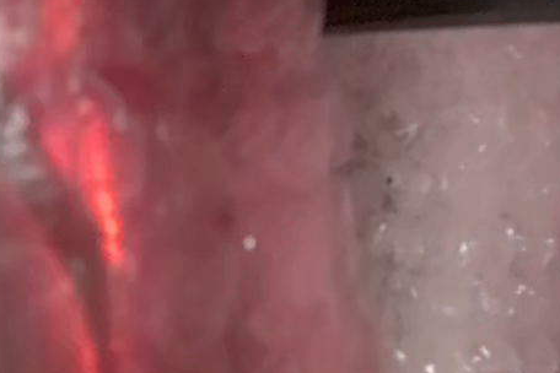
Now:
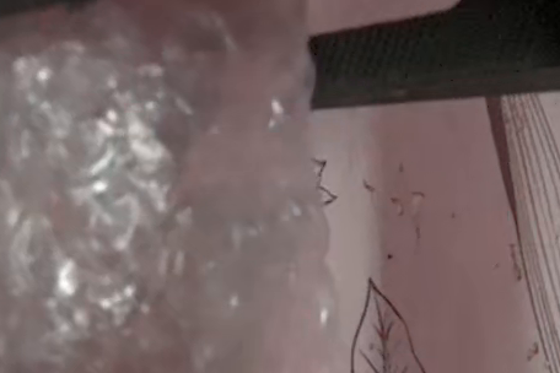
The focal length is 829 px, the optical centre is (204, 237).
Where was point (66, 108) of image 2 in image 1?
moved
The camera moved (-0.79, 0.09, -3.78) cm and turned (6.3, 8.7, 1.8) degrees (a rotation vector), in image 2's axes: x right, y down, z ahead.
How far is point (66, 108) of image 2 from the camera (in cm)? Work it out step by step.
Same point in image 1: it moved, so can't triangulate
Estimated depth: about 9.3 cm
